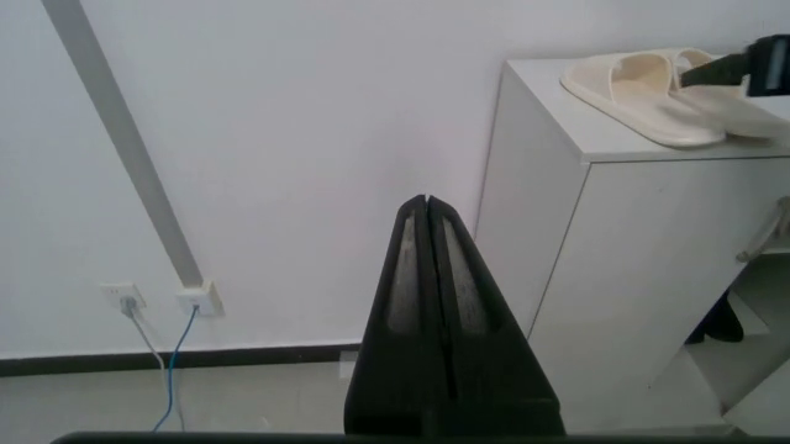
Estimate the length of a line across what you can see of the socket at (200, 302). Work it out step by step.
Actual span ~ 6.9 cm
Edge pixels: (182, 309), (218, 296)
Span in pixels = sqrt((218 - 182)**2 + (309 - 296)**2) = 38 px
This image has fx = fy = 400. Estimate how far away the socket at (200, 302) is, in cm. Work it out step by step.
Distance = focal length * actual span / span in pixels = 400 * 6.9 / 38 = 72.6 cm
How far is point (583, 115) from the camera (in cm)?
35.9
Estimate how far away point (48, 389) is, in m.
0.79
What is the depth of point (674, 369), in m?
0.73
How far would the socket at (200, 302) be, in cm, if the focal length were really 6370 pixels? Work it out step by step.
Distance = focal length * actual span / span in pixels = 6370 * 6.9 / 38 = 1156.7 cm
